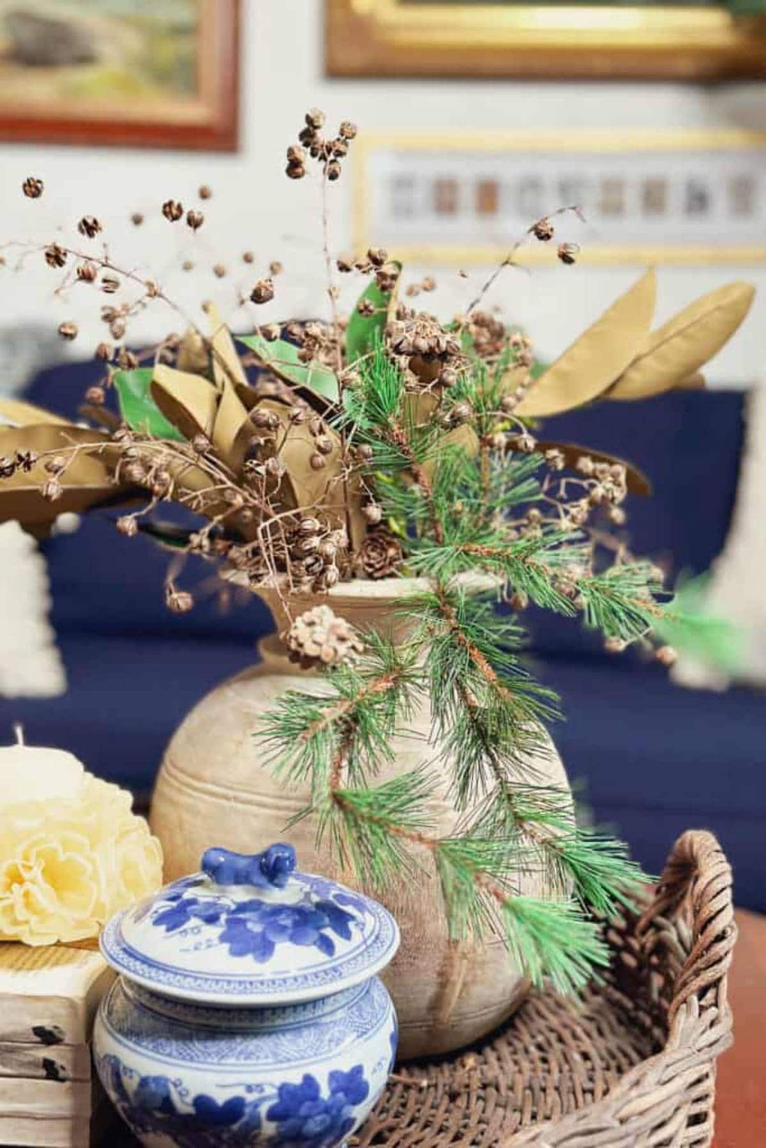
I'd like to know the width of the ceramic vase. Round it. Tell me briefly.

27 cm wide.

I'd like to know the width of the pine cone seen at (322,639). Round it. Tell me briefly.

4 cm wide.

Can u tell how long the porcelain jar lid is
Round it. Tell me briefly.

My estimate is 17 cm.

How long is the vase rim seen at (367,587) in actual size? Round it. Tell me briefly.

I'd put the vase rim seen at (367,587) at 18 cm.

